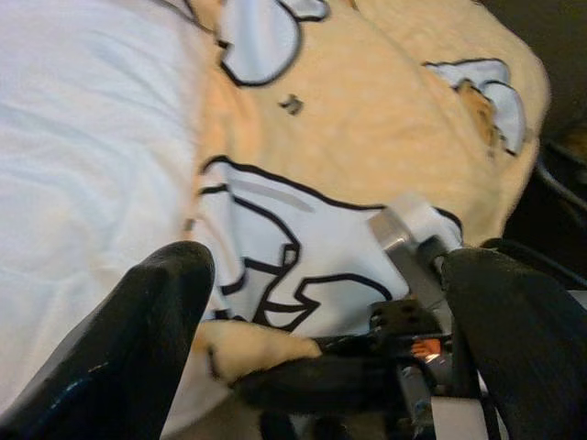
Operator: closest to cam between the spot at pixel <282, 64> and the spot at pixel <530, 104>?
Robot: Looks like the spot at pixel <282, 64>.
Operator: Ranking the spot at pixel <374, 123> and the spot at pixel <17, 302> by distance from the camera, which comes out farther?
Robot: That's the spot at pixel <374, 123>.
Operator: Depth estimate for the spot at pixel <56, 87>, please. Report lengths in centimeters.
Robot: 25.6cm.
